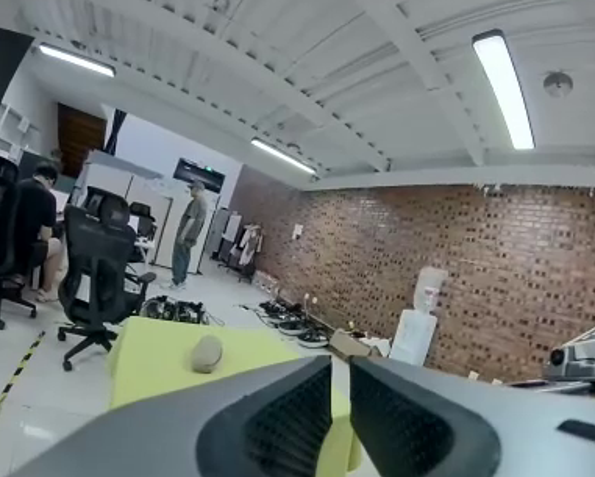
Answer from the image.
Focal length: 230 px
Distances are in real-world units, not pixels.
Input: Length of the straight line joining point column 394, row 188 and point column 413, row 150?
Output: About 610 mm apart.
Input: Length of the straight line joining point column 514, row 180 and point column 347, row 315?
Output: About 2808 mm apart.
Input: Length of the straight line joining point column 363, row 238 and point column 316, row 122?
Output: About 1798 mm apart.
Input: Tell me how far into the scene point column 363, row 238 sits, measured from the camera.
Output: Somewhere near 3493 mm.
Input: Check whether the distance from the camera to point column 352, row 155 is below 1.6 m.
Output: nope
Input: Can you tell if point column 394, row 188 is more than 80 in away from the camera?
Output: yep
